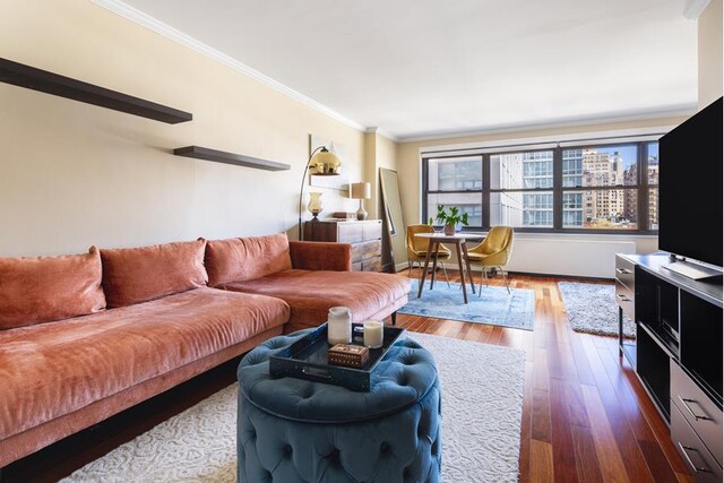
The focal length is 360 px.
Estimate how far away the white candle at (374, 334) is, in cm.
141.4
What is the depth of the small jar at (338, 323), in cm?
146.8
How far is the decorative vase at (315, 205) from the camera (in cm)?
438.3
